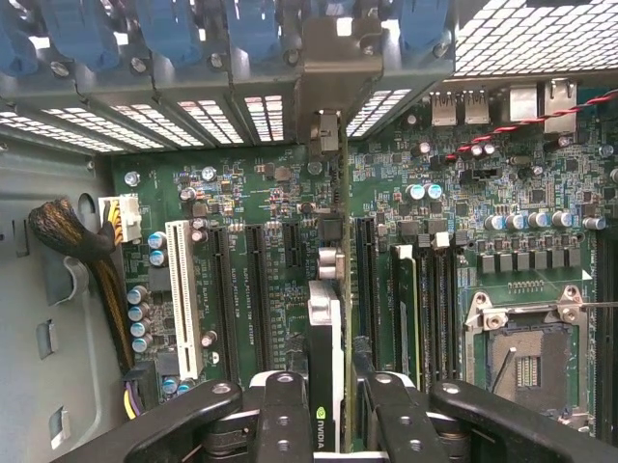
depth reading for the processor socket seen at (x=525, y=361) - 8.9 in
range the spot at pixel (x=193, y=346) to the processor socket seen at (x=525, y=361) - 7.7 in
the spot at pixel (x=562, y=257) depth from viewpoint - 8.7 in
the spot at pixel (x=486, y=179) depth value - 8.6 in
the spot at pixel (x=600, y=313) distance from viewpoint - 9.0 in
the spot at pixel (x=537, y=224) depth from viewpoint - 8.6 in
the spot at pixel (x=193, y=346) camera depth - 8.1 in
